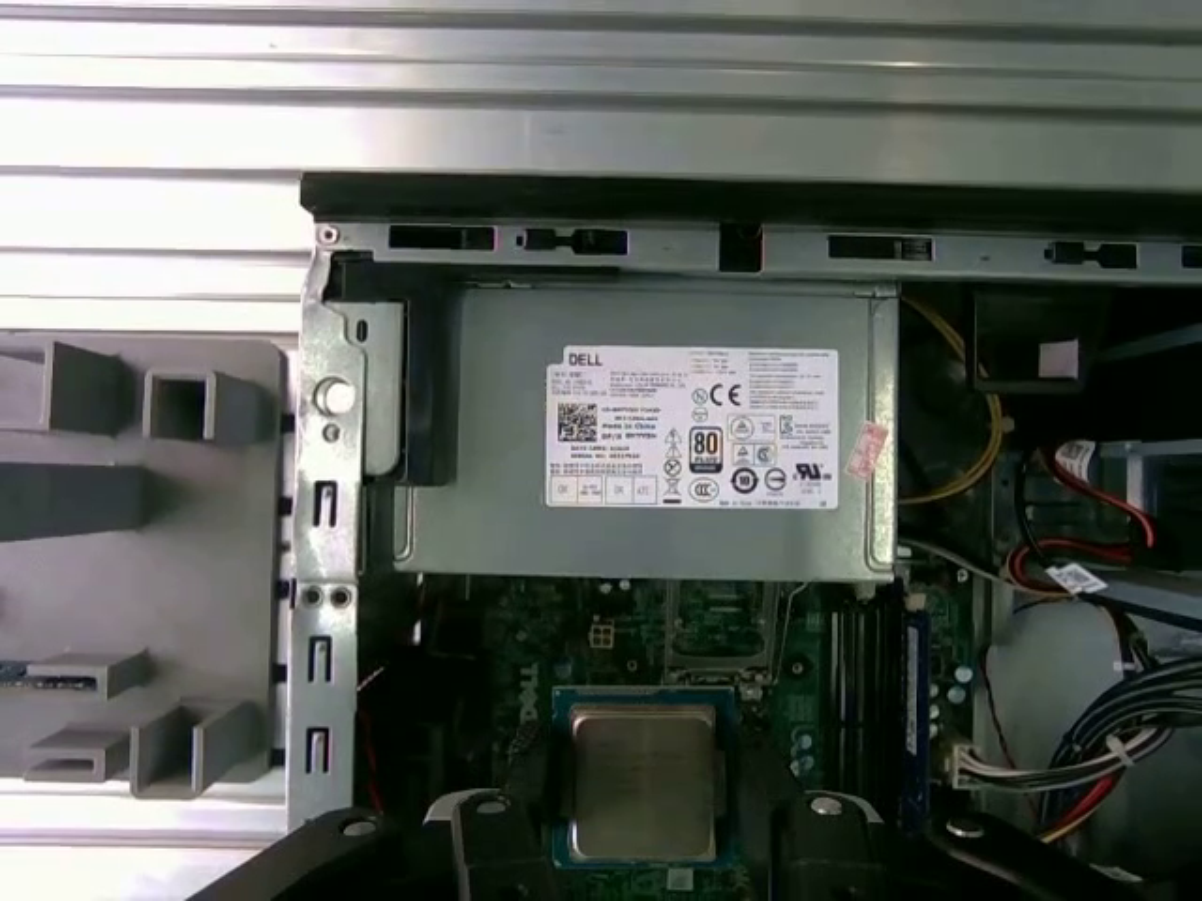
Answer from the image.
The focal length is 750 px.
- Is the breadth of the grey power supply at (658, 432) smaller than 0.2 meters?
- yes
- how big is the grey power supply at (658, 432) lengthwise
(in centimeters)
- I'd say 11.6 centimeters.
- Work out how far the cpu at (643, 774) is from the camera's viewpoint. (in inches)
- About 5.9 inches.
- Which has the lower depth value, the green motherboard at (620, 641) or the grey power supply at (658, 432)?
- The grey power supply is in front.
